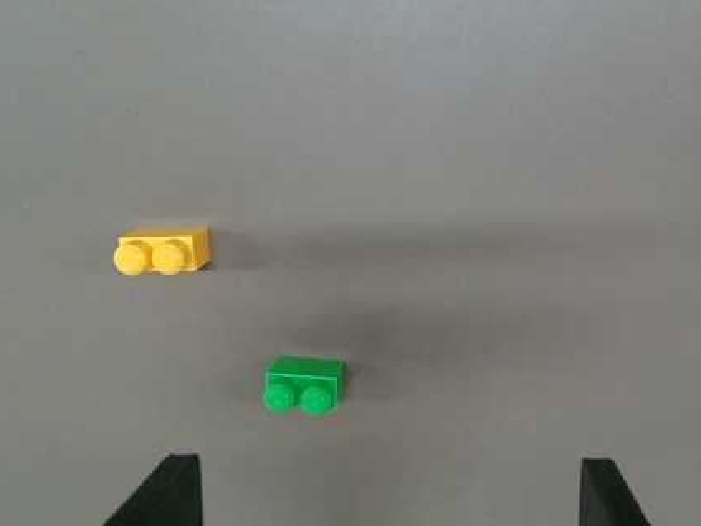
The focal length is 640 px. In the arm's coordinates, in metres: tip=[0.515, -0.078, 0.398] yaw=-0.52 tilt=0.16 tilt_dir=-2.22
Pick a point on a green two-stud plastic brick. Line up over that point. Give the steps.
Green two-stud plastic brick: at (306, 382)
Where the gripper would land: (432, 186)
Offset right in the picture ≈ -0.112 m
Offset up in the picture ≈ -0.163 m
Picture right, in the arm's axes = (cos(yaw), sin(yaw)) = (cos(-0.52), sin(-0.52)) = (0.868, -0.497)
Picture up, in the arm's axes = (-sin(yaw), cos(yaw)) = (0.497, 0.868)
Move = offset right × picture right + offset up × picture up = -0.112 × (0.868, -0.497) + (-0.163) × (0.497, 0.868) = (-0.178, -0.086) m
Target = tip + move = (0.515, -0.078) + (-0.178, -0.086) = (0.337, -0.164) m
Distance to move = √((-0.178)² + (-0.086)²) = 0.198 m
Lined up already (within 0.02 m)? 0.198 ≥ 0.02, so no
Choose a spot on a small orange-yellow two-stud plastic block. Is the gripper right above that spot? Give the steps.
Small orange-yellow two-stud plastic block: at (167, 250)
Where the gripper would land: (432, 186)
Offset right in the picture ≈ -0.215 m
Offset up in the picture ≈ -0.040 m
Picture right, in the arm's axes = (cos(yaw), sin(yaw)) = (cos(-0.52), sin(-0.52)) = (0.868, -0.497)
Picture up, in the arm's axes = (-sin(yaw), cos(yaw)) = (0.497, 0.868)
Move = offset right × picture right + offset up × picture up = -0.215 × (0.868, -0.497) + (-0.040) × (0.497, 0.868) = (-0.207, 0.072) m
Target = tip + move = (0.515, -0.078) + (-0.207, 0.072) = (0.308, -0.006) m
Distance to move = √((-0.207)² + 0.072²) = 0.219 m
Lined up (within 0.02 m)? 0.219 ≥ 0.02, so no
